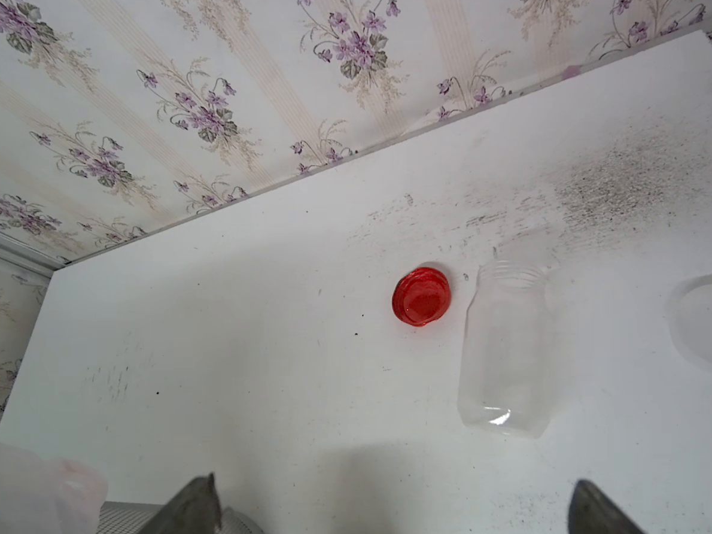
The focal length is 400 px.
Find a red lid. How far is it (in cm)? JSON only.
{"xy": [422, 296], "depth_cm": 44.3}
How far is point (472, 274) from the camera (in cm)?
43.5
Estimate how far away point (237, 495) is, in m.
0.440
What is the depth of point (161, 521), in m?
0.079
